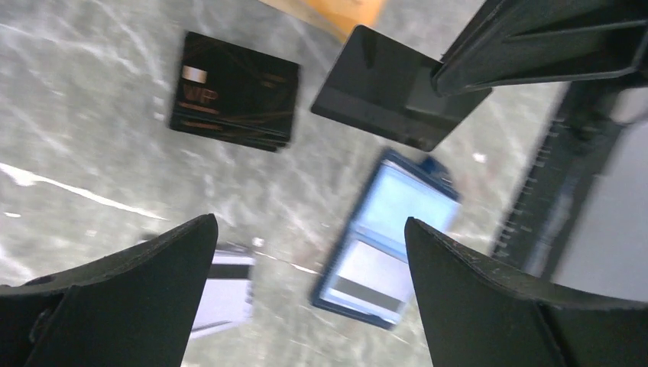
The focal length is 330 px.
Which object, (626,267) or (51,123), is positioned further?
(626,267)

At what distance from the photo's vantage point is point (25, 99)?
0.21 meters

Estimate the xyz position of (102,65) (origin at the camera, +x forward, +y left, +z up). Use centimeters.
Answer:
(21.8, 14.7, 8.0)

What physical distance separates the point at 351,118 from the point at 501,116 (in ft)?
0.81

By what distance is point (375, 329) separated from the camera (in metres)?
0.34

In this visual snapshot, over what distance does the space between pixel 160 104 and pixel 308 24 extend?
0.424 ft

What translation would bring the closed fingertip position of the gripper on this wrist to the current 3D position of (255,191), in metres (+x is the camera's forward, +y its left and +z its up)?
(0.119, 0.049, 0.013)

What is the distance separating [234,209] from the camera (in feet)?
0.87

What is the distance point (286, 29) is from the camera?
0.26 meters

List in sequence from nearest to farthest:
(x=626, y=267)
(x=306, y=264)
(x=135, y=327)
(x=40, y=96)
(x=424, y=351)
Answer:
1. (x=135, y=327)
2. (x=40, y=96)
3. (x=306, y=264)
4. (x=424, y=351)
5. (x=626, y=267)

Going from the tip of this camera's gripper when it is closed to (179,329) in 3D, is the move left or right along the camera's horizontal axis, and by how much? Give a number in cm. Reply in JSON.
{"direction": "left", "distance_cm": 4.3}

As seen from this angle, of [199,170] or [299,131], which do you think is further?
[299,131]

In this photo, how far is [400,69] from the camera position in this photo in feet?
0.53

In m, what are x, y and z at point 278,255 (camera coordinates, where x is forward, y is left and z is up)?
(0.284, 0.038, -0.060)

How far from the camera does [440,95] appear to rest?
170 mm

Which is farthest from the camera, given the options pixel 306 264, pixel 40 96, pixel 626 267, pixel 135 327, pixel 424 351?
pixel 626 267

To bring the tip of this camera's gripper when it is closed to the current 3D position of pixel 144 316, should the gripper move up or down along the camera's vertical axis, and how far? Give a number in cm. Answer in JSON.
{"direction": "down", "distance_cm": 1.8}

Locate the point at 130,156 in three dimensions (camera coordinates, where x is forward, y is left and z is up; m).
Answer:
(0.232, 0.136, 0.021)

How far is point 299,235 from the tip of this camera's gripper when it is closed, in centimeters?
14.2

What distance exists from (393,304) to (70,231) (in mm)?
277

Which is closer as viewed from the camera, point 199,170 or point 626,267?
point 199,170

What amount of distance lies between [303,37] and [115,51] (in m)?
0.14

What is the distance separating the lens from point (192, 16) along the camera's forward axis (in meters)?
0.23

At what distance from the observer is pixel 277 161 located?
0.27m

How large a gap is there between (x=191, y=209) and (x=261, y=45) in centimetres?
13.7

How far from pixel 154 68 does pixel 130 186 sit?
3.35 inches

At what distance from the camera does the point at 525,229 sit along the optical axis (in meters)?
0.39
